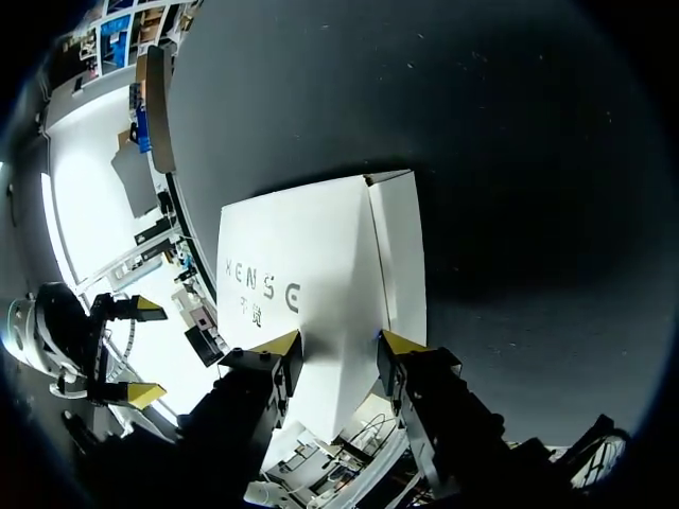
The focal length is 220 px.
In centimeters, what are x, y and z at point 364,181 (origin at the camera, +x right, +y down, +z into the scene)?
(1.0, -3.2, 9.3)

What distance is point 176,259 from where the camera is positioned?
168.8 cm

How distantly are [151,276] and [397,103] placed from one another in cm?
357.6

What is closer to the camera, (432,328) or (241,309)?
(432,328)

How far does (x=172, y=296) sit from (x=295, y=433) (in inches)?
142.66

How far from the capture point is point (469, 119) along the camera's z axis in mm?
76

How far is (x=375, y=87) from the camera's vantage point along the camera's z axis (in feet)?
0.32

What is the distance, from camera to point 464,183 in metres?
0.09

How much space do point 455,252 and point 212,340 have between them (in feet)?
11.20

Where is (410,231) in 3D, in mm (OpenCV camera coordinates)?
(35, -12, 113)

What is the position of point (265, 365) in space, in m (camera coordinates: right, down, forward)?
(-0.029, 0.042, 0.075)

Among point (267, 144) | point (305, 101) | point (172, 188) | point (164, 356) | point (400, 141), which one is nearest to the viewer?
point (400, 141)

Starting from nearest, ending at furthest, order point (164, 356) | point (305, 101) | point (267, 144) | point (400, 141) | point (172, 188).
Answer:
point (400, 141) → point (305, 101) → point (267, 144) → point (172, 188) → point (164, 356)

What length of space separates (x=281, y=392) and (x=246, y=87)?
251mm

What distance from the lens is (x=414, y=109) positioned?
9.1 centimetres

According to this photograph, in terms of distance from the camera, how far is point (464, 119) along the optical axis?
0.08 m

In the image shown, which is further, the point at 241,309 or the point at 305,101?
the point at 241,309

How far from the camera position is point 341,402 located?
0.11m

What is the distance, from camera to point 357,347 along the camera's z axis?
0.11 meters

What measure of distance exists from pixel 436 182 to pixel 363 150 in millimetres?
48

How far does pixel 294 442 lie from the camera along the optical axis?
3.48m

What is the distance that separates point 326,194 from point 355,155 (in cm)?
4.2

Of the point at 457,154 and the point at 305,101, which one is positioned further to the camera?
the point at 305,101
